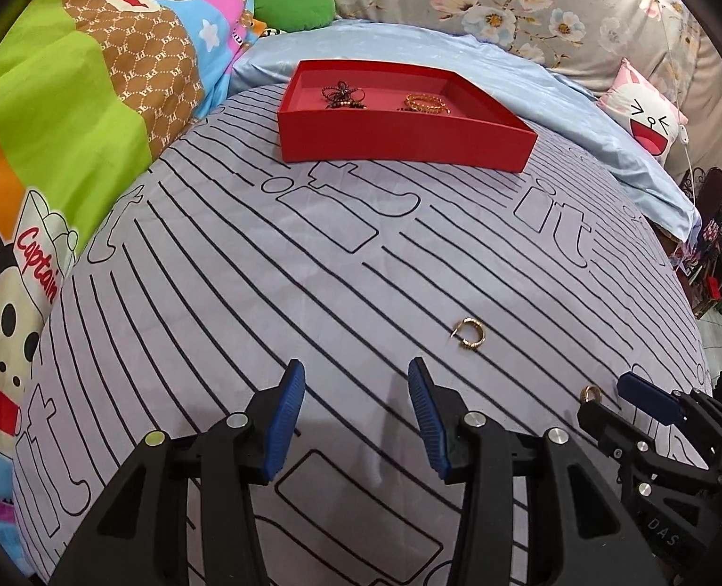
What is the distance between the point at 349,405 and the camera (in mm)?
127

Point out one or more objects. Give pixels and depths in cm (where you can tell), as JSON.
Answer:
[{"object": "striped bedsheet", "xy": [261, 290], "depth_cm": 15.7}, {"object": "red tray", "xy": [402, 134], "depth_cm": 21.5}, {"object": "cartoon blanket", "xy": [39, 261]}]

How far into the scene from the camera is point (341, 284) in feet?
0.538

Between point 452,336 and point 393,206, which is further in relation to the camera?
point 393,206

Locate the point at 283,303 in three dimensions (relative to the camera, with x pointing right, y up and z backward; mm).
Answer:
(-42, -6, -154)

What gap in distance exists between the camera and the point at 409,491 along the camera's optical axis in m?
0.105

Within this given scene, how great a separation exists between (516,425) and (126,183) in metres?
0.377

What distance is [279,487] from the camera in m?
0.103

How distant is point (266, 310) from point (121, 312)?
0.336ft

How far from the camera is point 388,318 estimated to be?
0.154 m

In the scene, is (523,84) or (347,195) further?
(523,84)

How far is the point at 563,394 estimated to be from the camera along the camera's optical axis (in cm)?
13.3

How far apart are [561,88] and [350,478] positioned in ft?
3.949

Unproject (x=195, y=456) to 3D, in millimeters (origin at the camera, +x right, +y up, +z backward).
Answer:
(-47, -47, -63)

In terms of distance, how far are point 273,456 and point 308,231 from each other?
0.143m

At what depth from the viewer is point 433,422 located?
8.2 cm

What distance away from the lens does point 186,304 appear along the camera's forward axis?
148mm

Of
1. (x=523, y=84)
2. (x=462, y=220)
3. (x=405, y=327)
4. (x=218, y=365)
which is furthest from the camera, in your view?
(x=523, y=84)
